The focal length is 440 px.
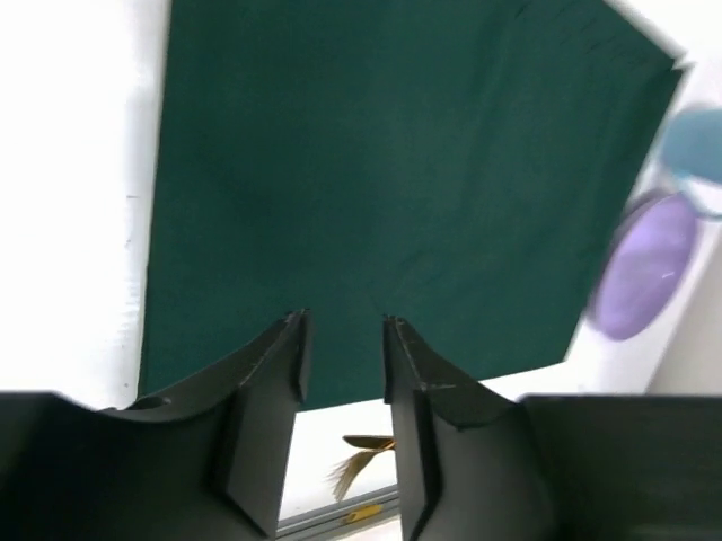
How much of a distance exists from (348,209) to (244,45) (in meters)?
0.121

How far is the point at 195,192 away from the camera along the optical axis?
0.833 feet

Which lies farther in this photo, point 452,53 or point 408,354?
point 452,53

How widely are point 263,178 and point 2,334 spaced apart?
0.167 meters

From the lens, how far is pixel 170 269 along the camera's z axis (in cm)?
26.2

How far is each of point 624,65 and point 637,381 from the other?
21.43 inches

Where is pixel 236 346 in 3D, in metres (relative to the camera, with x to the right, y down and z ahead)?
(-0.085, 0.049, 0.303)

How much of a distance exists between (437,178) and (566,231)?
0.624ft

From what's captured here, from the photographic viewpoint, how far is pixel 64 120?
0.218 m

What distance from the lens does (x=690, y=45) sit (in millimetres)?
453

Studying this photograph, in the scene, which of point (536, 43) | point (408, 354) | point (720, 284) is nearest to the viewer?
point (408, 354)

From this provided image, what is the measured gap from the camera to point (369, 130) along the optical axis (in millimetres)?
299

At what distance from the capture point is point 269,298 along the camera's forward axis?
0.304 meters

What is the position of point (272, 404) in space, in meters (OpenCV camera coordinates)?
(-0.020, 0.030, 0.102)

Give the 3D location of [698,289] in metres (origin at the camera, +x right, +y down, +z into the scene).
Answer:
(0.585, 0.025, 0.759)

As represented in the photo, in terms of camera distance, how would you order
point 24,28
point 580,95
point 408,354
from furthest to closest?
point 580,95, point 24,28, point 408,354

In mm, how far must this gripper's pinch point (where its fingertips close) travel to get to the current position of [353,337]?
210

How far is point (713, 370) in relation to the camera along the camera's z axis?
2.433ft

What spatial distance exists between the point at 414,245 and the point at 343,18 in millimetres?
168

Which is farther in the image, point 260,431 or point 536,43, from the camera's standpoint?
point 536,43

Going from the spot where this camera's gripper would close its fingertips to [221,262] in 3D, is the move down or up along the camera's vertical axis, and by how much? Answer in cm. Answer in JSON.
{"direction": "up", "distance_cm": 2.5}

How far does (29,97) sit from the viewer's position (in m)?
0.208

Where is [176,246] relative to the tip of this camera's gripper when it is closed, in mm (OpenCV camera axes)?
(-102, -33, 109)

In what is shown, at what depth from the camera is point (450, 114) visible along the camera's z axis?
0.328 m

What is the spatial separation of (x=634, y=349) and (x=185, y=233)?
69.1cm

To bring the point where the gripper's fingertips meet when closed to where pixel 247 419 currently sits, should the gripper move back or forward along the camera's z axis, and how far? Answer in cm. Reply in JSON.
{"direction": "back", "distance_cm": 6.8}

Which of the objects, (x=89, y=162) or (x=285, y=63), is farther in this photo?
(x=285, y=63)
